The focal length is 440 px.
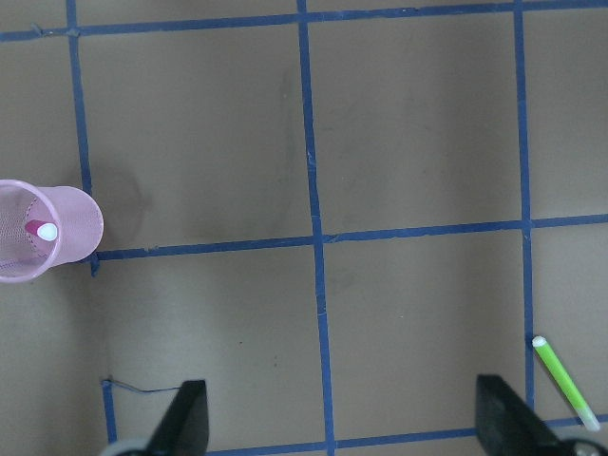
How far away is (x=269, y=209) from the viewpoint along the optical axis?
0.486m

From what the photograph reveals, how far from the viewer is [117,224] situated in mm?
480

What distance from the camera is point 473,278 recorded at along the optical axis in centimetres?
50.2

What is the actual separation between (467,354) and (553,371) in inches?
3.90

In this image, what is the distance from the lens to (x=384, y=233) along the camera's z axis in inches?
19.41

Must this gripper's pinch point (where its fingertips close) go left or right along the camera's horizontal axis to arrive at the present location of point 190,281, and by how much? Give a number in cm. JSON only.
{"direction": "left", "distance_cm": 13.9}

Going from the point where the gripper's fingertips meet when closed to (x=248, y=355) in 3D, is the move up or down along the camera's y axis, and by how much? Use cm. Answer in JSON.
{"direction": "down", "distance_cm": 8.6}

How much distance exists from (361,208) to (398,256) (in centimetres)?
6.9

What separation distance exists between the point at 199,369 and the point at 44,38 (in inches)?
15.43

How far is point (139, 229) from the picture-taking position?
0.482 meters

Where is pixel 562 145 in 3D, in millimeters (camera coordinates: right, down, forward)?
(288, -92, 494)

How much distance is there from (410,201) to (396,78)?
0.135 meters

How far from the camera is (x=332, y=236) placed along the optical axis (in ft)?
1.611

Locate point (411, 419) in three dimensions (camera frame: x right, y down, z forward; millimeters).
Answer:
(123, 222, 511)

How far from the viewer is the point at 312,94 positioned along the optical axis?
478 millimetres

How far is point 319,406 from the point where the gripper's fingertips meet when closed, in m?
0.375

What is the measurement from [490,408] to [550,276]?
1.425ft

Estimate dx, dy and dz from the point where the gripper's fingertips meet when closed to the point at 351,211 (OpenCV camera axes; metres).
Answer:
(0.039, -0.076, 0.330)

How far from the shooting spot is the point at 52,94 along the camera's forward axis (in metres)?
0.467

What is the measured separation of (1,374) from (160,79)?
37.1 centimetres

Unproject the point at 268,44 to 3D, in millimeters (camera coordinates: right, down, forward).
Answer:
(-40, -197, 472)

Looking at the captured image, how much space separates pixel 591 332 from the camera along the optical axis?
51.3 centimetres
